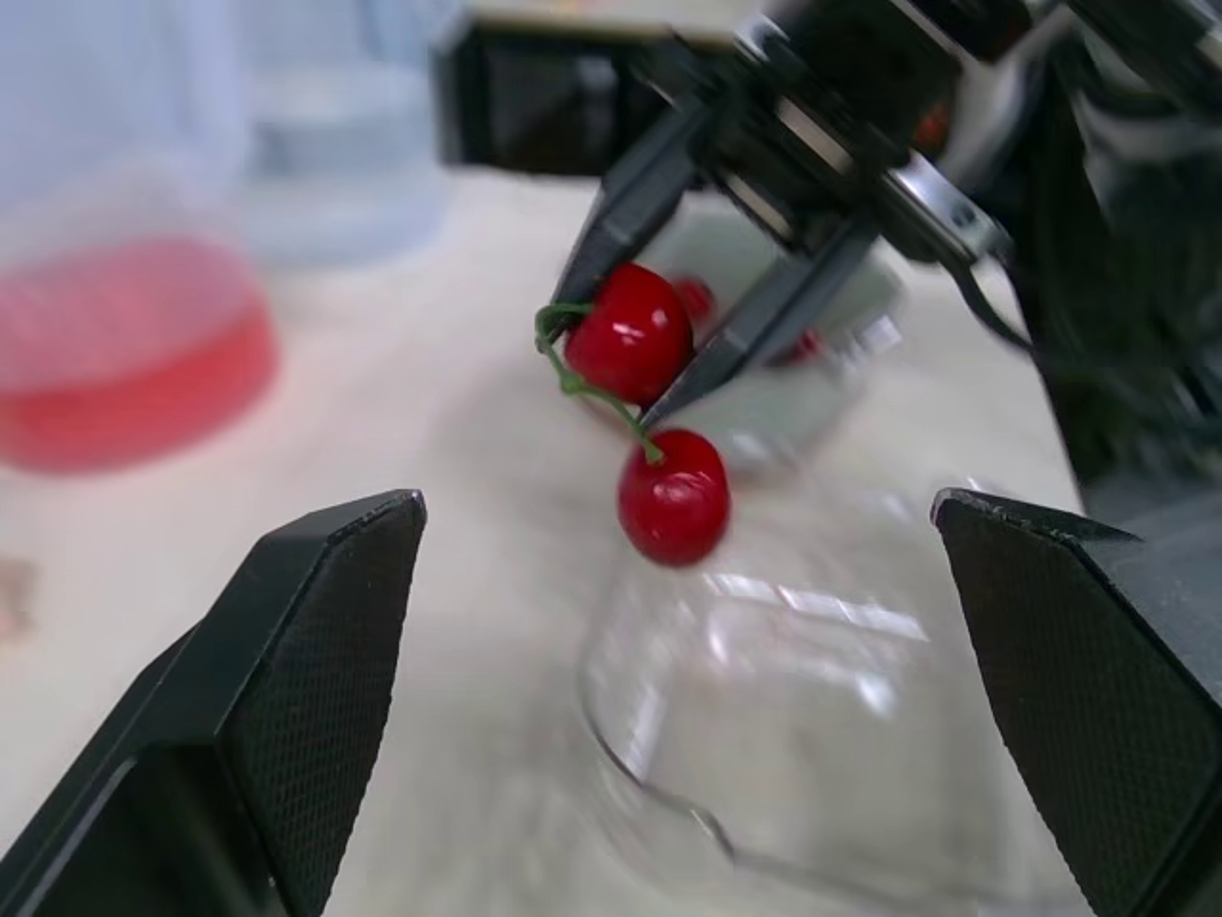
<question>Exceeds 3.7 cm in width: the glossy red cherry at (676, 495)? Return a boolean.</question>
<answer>False</answer>
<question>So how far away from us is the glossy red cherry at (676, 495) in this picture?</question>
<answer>15.2 cm</answer>
